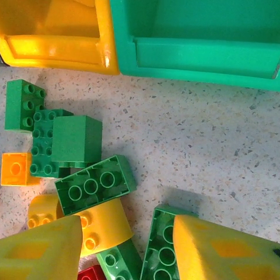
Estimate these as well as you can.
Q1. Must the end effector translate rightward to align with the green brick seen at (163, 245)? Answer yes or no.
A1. yes

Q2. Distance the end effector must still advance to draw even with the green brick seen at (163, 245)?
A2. 4.8 cm

